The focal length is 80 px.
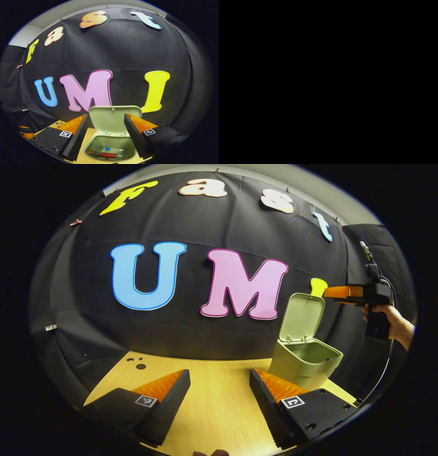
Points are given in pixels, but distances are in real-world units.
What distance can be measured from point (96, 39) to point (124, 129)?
0.51 meters

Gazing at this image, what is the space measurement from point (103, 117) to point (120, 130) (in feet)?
0.35

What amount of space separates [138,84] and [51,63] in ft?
1.97

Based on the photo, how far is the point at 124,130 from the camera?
23.3 centimetres

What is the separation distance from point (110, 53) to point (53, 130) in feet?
1.26

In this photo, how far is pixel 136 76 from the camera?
0.35 m

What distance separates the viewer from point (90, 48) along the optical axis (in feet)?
1.15

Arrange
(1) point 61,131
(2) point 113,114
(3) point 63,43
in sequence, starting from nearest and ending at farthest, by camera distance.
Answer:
1. (1) point 61,131
2. (2) point 113,114
3. (3) point 63,43

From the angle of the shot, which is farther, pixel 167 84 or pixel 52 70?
pixel 52 70

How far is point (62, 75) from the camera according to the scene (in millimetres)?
401

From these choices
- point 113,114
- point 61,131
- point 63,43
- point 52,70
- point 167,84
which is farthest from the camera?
point 52,70

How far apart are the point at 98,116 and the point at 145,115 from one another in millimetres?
340

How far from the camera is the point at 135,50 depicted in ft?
1.06

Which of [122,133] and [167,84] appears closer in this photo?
[122,133]

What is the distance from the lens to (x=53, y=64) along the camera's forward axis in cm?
39.5

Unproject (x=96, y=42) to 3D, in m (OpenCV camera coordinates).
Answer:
(-0.064, -0.244, 0.341)

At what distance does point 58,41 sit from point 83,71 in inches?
14.30

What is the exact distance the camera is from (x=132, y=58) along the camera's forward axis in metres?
0.33

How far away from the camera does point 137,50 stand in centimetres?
32.1

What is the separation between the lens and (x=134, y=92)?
14.46 inches

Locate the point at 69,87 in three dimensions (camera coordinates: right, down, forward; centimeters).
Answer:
(-24.8, 3.8, 40.8)

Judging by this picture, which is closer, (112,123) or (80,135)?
(80,135)

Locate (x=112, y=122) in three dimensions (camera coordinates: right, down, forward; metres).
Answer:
(0.014, 0.166, 0.230)
